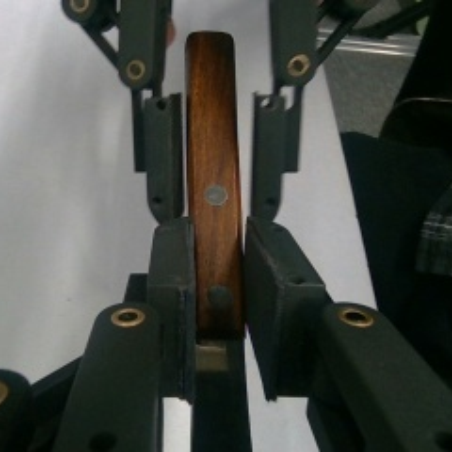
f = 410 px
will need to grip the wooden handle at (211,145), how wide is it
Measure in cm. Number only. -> 1.2
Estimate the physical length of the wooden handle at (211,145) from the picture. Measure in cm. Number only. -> 7.7
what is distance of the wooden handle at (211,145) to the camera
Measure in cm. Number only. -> 10.2
